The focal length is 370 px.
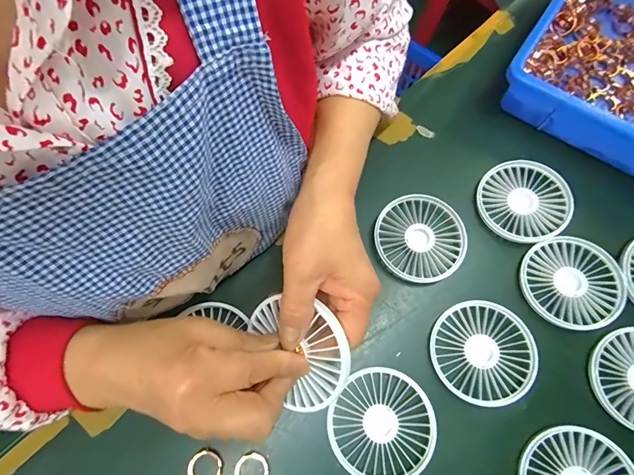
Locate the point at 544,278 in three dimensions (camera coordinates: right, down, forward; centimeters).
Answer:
(21.8, 3.9, 35.9)

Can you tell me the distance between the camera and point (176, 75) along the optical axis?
18.3 cm

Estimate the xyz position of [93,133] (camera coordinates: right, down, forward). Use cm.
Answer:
(-9.8, -4.6, 16.3)

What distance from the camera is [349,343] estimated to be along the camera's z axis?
0.263 m

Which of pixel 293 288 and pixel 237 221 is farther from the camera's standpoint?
pixel 237 221

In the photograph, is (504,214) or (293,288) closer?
(293,288)

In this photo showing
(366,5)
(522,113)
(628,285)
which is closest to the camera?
(366,5)

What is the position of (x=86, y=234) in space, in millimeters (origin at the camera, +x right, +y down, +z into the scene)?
(-126, -2, 204)

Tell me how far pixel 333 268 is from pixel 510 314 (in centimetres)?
19.3

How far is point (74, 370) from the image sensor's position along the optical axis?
0.799 feet

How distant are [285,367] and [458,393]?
16.6 centimetres

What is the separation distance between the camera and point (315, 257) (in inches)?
9.88

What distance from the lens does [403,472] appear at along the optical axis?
304 millimetres

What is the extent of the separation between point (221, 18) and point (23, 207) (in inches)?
5.05

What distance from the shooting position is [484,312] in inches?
13.75

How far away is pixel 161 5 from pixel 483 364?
34.7 cm

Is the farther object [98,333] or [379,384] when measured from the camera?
[379,384]

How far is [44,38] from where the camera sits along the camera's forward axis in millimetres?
114

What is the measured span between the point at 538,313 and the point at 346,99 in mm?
259

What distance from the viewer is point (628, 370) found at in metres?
0.331

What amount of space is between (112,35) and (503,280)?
1.169ft

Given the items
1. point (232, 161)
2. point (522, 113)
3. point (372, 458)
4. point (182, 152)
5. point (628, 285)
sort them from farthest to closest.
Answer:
point (522, 113) → point (628, 285) → point (372, 458) → point (232, 161) → point (182, 152)

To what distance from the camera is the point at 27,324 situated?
0.262m
